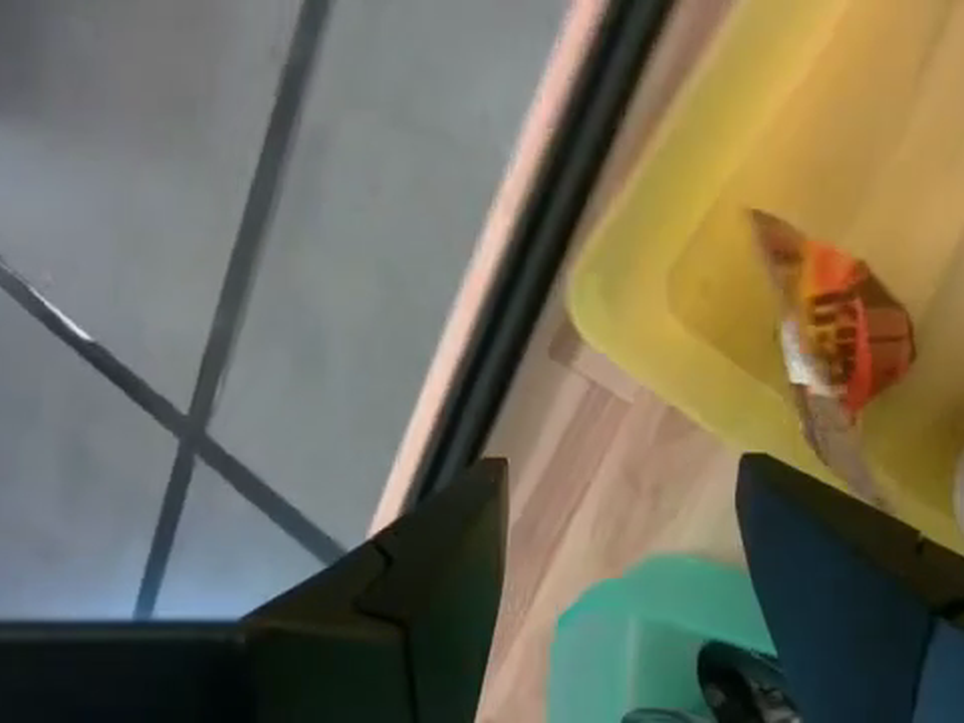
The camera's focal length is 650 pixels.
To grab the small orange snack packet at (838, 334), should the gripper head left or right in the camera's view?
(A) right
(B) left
A
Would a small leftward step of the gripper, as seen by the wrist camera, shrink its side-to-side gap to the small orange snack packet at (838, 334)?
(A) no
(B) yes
A
